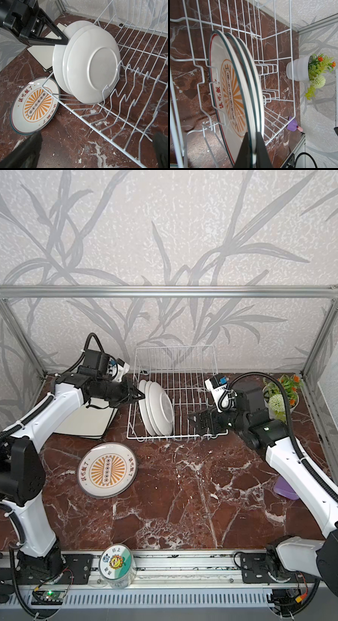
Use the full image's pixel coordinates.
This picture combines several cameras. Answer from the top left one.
range to the end plate at (57, 65) from gripper tips (m) = 0.212
